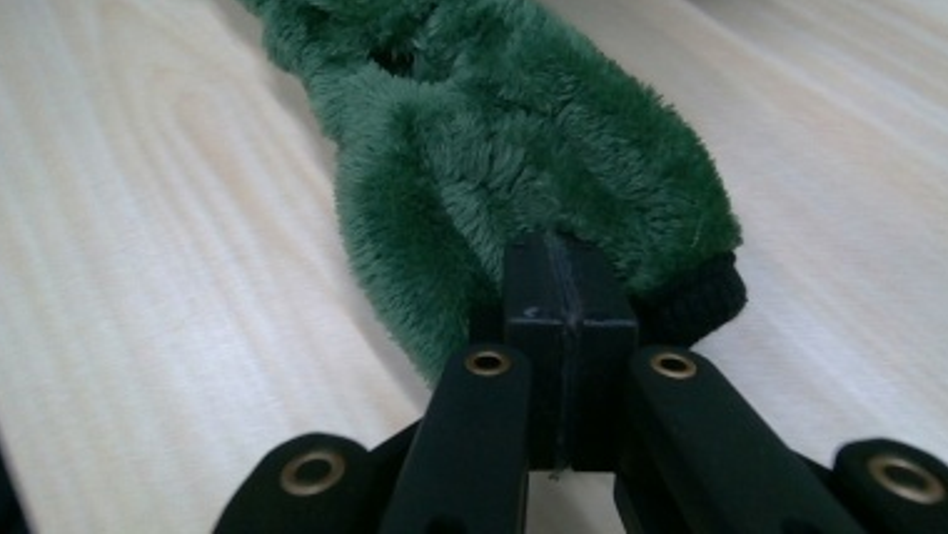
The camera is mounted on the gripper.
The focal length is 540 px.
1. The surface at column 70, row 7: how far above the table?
0.0 inches
